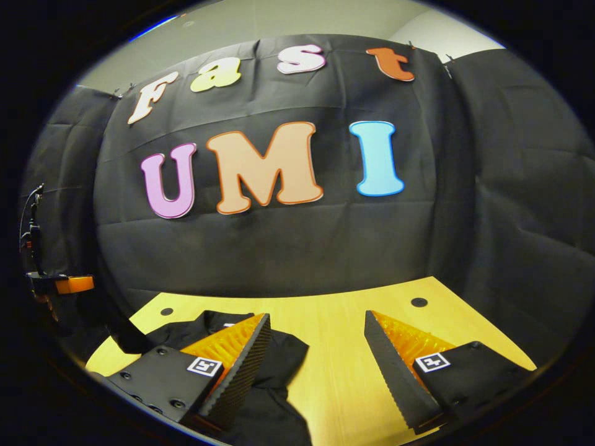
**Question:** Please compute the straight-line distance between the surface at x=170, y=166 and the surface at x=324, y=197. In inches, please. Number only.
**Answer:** 23.7

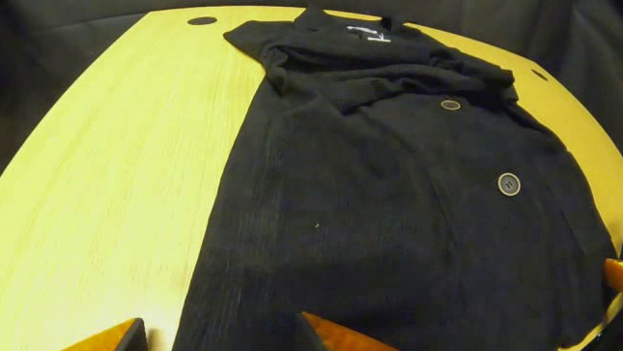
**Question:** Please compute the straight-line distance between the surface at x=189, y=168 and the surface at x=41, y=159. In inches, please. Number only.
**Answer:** 5.3

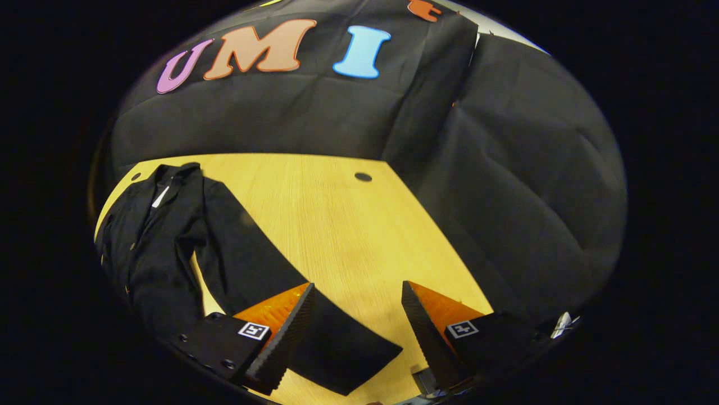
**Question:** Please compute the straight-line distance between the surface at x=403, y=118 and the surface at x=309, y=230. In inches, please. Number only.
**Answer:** 25.6

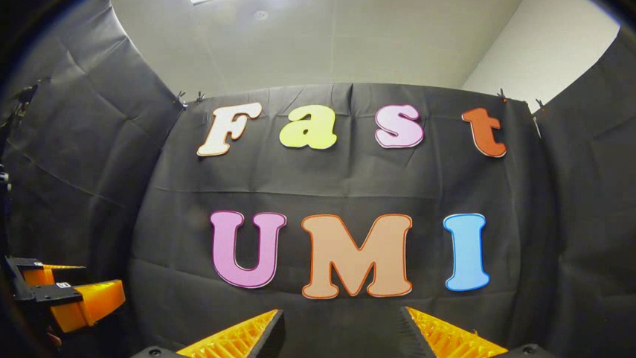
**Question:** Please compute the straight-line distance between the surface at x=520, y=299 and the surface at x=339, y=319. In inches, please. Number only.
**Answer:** 26.5

